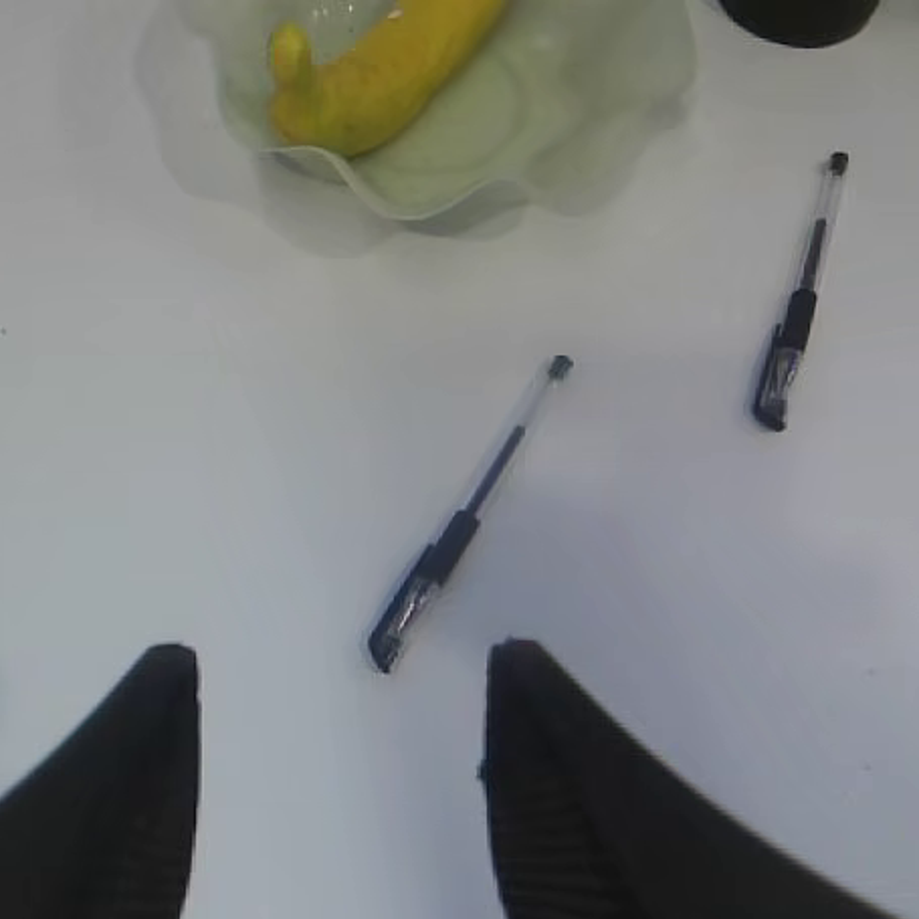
**Specify the displacement of the fingertips to the pale green plate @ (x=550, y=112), resolved along the gripper's left-right, up-down and forward-back axes. Give it in cm. Reply in plain English.**
Should be 10.0 centimeters right, 5.3 centimeters up and 39.2 centimeters forward.

**Specify the displacement of the fingertips to the yellow banana, resolved along the gripper's left-right, up-down and forward-back axes. Give it in cm. Reply in plain English.**
Should be 0.5 centimeters right, 5.8 centimeters up and 33.6 centimeters forward.

**what sideways move puts the gripper in line with the pen @ (x=429, y=576)? Give it in cm. Reply in plain English.**
For the pen @ (x=429, y=576): 3.5 centimeters right.

**How much more must the gripper move forward for its fingers to be level with the pen @ (x=429, y=576)? Give it in cm. Reply in plain English.**
22.4 centimeters forward.

